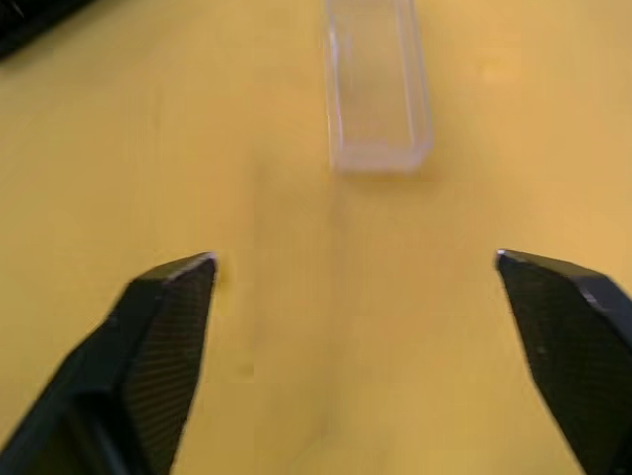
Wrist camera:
Is point [166, 443] nearer the camera than point [331, 290], or is it the reverse? point [166, 443]
Is point [331, 229] nearer the camera than point [584, 457], or is it the reverse? point [584, 457]
So how far away from us is point [186, 384] in this picture in centimetres? Write numbers in words. eight centimetres
What's the distance from my viewpoint to point [528, 263] in centimetres? Write numbers in words. nine centimetres
